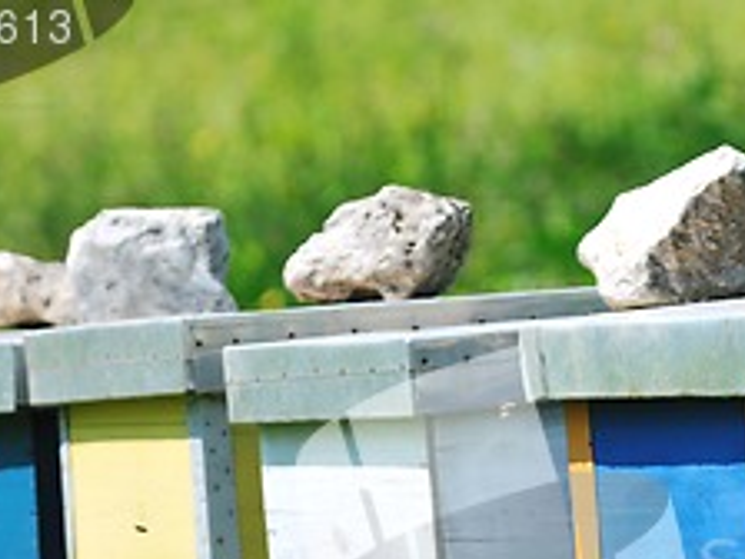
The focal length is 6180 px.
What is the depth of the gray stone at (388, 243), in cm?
1207.0
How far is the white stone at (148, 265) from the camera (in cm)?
1205.5
